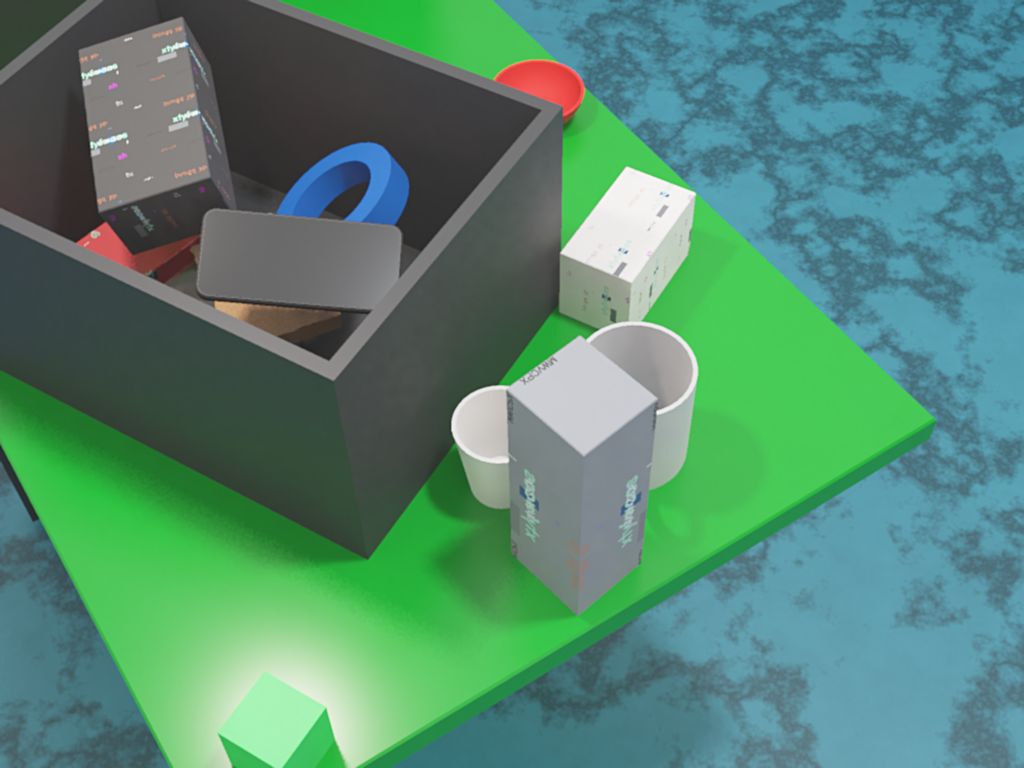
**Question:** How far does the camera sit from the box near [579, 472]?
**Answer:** Looks like 0.885 m.

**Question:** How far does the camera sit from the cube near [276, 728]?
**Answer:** Looks like 0.922 m.

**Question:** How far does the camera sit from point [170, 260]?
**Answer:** Looks like 1.152 m.

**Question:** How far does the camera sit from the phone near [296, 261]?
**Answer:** Looks like 1.014 m.

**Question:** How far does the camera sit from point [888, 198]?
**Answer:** Looks like 2.191 m.

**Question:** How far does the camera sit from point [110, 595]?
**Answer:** Looks like 1.045 m.

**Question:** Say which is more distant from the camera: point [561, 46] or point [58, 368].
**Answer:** The farther one is point [561, 46].

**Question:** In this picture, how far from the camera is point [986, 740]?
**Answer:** Around 1.637 m.

